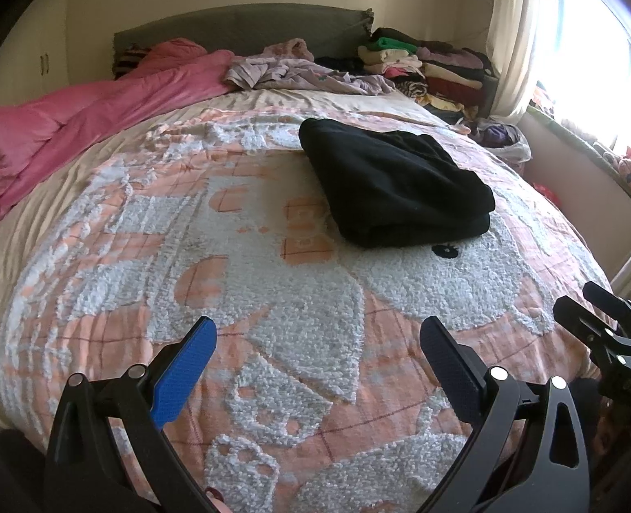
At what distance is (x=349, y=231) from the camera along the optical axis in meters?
0.221

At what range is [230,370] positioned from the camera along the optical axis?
0.146 meters

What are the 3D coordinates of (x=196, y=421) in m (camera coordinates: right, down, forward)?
(-0.075, 0.104, 0.120)

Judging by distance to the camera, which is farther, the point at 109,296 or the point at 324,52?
the point at 324,52

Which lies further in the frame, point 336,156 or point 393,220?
point 336,156

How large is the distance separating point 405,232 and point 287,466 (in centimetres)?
21.5

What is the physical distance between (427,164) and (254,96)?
71.0 cm

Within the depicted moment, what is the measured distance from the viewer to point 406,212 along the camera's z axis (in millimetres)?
209

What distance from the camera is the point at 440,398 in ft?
0.470

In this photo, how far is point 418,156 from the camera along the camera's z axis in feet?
0.955

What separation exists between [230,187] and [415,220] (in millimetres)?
217

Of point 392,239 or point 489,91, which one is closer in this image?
point 392,239

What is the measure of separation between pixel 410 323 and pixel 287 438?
0.398 ft

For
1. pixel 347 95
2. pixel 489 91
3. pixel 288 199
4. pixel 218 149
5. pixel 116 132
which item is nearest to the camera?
pixel 288 199

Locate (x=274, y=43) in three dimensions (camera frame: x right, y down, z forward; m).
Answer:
(-0.298, -1.539, 1.314)

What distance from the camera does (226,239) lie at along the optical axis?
229mm

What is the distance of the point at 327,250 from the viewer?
22.8 centimetres

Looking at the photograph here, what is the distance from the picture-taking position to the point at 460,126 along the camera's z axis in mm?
647

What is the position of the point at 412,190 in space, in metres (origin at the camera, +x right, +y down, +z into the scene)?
(0.092, -0.062, 0.222)

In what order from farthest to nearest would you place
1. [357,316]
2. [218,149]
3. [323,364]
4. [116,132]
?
[116,132]
[218,149]
[357,316]
[323,364]

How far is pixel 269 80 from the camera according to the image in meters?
0.817

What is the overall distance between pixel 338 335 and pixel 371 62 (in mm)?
1918

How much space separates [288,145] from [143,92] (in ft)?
2.274
